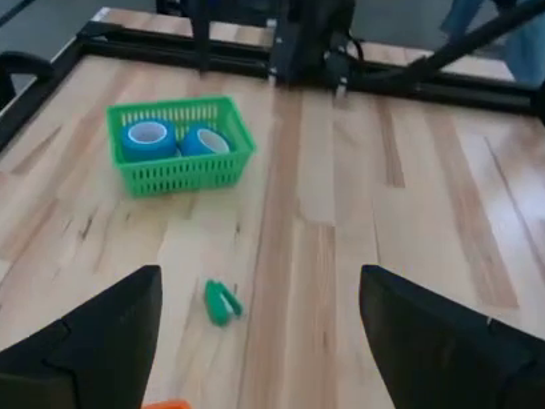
Can you tell how far pixel (217, 368) is from the camera, in mm? 346 millimeters from the camera.
Can you tell how far pixel (425, 224) is from the camera, in mm? 503 millimeters from the camera.
Can you tell how far pixel (376, 385) is from the camera, in mm? 358 millimeters from the camera.
Can you tell how far pixel (344, 375) is from the camera, in mm? 360 millimeters from the camera.
Can you tell how far pixel (488, 201) is from the camera, in mm? 545 millimeters from the camera.
